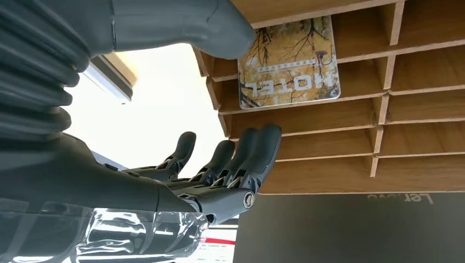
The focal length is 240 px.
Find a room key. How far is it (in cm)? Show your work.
Location: (288, 63)
Edges: (238, 68), (335, 56)
Span in pixels = sqrt((335 - 238)**2 + (68 - 56)**2) = 98 px
Real span ~ 5.3 cm
Depth = focal length * real span / span in pixels = 240 * 5.3 / 98 = 13.0 cm
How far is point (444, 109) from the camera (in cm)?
14.1
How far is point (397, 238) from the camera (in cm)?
22.6
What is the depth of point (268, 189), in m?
0.20
